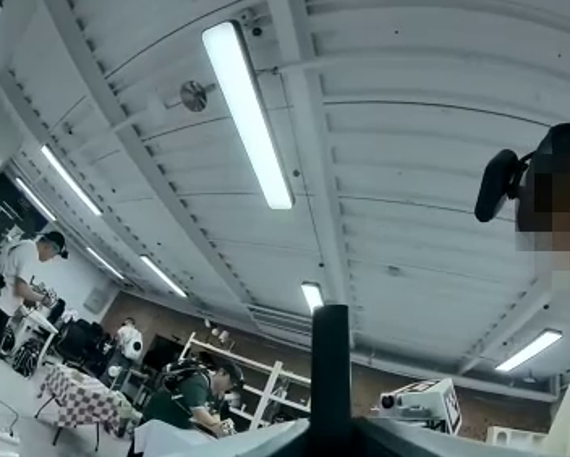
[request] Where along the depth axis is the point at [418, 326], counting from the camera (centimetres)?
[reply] The point at [418, 326] sits about 286 centimetres away.
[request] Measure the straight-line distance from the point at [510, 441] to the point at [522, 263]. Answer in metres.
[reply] roughly 3.12 metres
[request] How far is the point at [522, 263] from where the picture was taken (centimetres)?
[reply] Depth: 155 centimetres.
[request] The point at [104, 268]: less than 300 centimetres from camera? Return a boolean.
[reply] false
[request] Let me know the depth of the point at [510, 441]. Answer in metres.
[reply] Roughly 1.76 metres from the viewpoint.
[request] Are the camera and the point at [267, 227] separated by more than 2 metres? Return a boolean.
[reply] true
